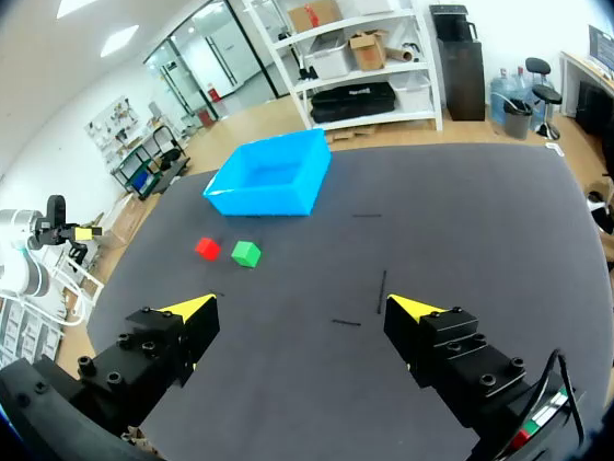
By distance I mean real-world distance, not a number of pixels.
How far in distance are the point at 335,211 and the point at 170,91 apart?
509.6cm

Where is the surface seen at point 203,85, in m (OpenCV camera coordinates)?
(-1.989, -2.710, 3.444)

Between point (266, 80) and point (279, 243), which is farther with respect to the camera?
point (266, 80)

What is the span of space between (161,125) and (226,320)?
444.6 centimetres

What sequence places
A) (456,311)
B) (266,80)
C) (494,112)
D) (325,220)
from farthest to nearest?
(266,80) → (494,112) → (325,220) → (456,311)

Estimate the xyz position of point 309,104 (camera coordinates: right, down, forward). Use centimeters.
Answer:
(1.7, -114.7, 189.7)

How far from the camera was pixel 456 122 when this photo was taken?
4.747ft

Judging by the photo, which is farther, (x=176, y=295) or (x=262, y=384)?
(x=176, y=295)

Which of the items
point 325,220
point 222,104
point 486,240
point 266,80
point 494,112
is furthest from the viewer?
point 222,104

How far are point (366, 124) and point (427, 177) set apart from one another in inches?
64.81

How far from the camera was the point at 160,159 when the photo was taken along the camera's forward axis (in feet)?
10.99

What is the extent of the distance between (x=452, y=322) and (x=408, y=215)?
272mm

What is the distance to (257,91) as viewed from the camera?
3372mm

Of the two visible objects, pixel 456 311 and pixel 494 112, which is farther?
pixel 494 112

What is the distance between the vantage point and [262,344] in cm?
27.8

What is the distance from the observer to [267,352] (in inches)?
10.59

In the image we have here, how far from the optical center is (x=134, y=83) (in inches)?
119.83

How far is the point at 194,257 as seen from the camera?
1.458ft

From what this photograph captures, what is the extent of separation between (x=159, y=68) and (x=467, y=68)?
517.0cm

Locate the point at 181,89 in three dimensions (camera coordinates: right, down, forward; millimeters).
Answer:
(-2512, -2755, 3457)

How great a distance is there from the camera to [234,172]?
50.3 cm

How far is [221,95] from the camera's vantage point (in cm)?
356.7

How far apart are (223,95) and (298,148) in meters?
4.17
